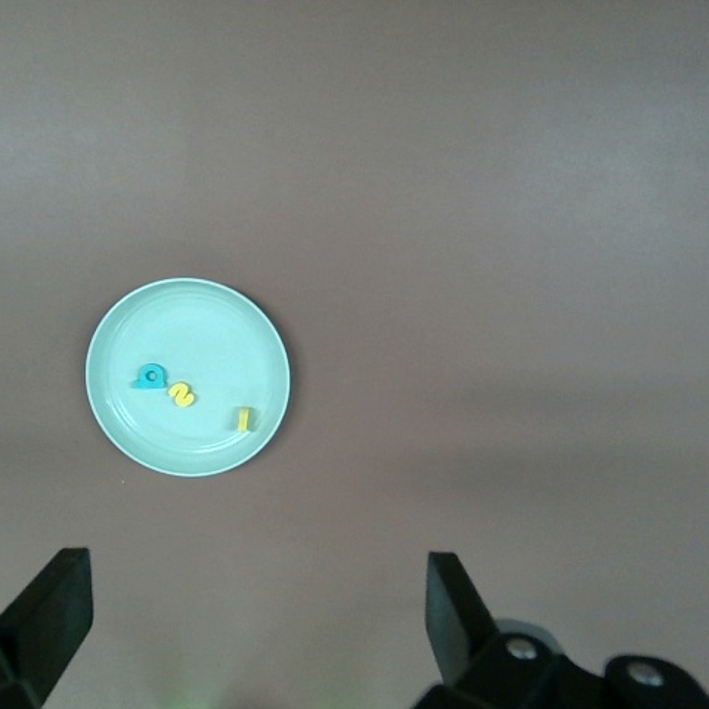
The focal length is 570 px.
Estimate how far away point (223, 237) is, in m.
0.553
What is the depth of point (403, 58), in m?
0.520
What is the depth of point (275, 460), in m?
0.598
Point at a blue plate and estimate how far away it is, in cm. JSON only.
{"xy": [195, 333], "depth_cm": 56.6}
